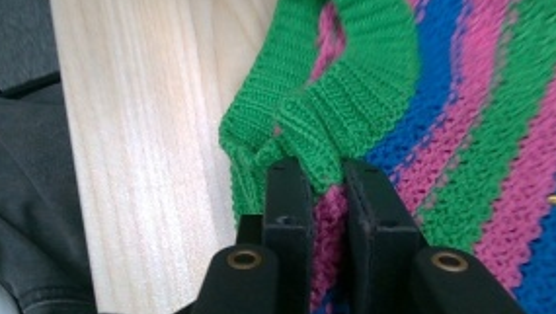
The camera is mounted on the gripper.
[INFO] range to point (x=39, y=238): 10 inches.
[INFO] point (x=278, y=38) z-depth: 5 inches.
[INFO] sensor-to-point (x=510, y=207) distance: 4 inches.
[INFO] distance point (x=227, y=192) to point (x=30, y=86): 12 inches.
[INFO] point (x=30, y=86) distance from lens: 15 inches.
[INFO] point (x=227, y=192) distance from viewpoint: 6 inches.
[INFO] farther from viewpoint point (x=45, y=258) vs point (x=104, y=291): Point (x=45, y=258).
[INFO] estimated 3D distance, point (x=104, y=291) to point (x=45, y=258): 5 inches.
